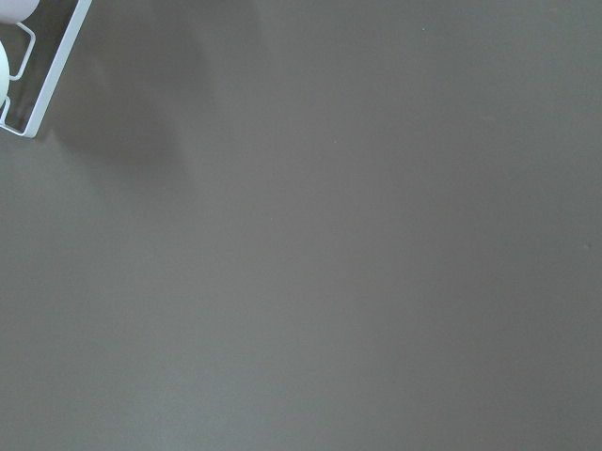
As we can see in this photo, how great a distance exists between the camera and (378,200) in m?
0.368

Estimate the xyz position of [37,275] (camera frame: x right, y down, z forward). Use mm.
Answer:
(-237, 43, 391)

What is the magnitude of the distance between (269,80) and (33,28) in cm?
20.5

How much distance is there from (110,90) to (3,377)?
0.278 meters

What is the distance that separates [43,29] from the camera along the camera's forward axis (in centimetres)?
36.8

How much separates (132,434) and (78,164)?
0.245 meters

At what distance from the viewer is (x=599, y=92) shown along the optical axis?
35.2cm

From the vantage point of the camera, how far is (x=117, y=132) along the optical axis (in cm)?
38.0

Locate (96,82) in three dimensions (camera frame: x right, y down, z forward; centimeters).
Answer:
(-17.8, -12.7, 37.9)

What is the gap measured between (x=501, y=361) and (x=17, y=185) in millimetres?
448

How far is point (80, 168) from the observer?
38.4 cm

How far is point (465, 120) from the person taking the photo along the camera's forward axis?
0.360 m

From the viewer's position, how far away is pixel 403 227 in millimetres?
368

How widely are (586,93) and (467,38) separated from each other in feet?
0.346

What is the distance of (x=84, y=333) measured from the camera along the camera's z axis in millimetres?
391

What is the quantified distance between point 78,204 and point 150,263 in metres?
0.083

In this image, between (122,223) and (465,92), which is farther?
(122,223)

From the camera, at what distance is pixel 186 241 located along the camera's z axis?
38.1 centimetres

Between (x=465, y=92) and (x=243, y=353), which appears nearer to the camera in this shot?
(x=465, y=92)

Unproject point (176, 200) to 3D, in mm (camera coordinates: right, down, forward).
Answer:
(-108, -24, 380)
